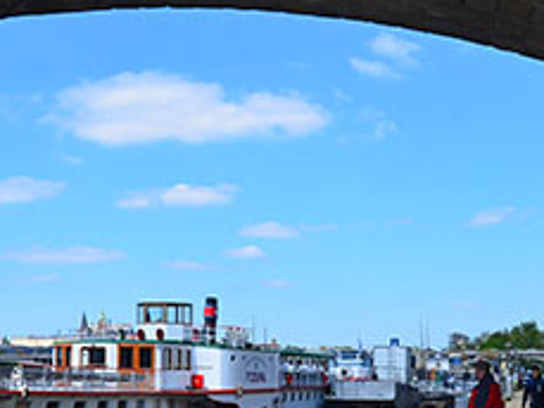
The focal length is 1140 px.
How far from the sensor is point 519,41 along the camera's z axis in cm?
1712

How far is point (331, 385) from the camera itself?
7531cm

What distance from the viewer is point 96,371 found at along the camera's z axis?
151 ft

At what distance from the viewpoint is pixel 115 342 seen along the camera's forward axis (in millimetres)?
47373

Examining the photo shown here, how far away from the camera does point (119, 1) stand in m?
18.2

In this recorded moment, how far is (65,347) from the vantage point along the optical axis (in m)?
47.4
